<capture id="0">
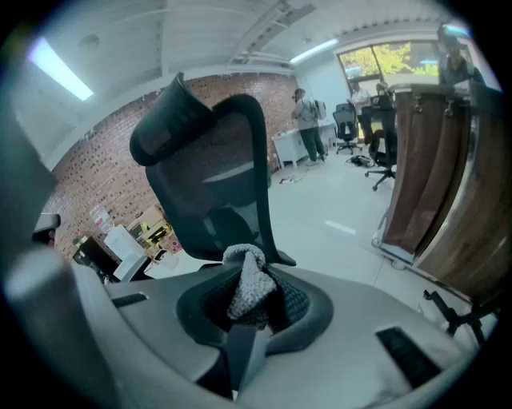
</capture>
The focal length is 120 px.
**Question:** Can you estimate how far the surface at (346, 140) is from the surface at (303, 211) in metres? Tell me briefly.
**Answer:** Best guess: 2.33 m.

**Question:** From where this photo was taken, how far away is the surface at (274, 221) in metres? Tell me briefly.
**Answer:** About 1.37 m from the camera.

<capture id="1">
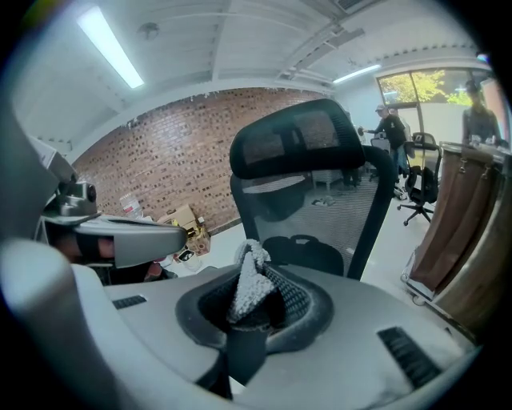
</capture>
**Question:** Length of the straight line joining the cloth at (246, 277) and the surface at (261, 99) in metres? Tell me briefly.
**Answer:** 2.73 m

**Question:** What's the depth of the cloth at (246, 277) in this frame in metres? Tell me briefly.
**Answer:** Roughly 0.09 m.

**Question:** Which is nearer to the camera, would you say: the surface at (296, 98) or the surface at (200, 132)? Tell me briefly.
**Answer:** The surface at (200, 132), it seems.

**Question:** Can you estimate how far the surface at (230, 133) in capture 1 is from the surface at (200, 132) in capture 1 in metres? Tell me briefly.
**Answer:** Roughly 0.50 m in a straight line.

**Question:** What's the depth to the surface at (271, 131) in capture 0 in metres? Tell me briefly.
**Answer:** 2.48 m or so.

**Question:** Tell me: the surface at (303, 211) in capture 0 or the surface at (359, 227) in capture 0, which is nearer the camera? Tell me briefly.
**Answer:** The surface at (359, 227) in capture 0, it seems.

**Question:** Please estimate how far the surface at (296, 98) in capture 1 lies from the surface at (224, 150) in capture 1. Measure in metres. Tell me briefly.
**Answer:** ~2.04 m

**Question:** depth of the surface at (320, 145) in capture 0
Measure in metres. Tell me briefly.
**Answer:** Roughly 2.26 m from the viewpoint.

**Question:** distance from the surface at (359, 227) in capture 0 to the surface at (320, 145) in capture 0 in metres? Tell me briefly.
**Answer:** 2.07 m or so.

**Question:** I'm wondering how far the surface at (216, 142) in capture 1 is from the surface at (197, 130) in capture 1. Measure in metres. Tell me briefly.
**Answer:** Close to 0.36 m.

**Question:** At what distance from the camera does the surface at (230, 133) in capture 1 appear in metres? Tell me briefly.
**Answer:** Somewhere near 1.86 m.

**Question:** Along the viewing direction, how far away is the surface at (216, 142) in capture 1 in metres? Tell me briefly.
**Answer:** Depth: 1.80 m.

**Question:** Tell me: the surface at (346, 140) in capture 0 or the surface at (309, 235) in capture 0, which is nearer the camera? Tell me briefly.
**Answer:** The nearer one is the surface at (309, 235) in capture 0.

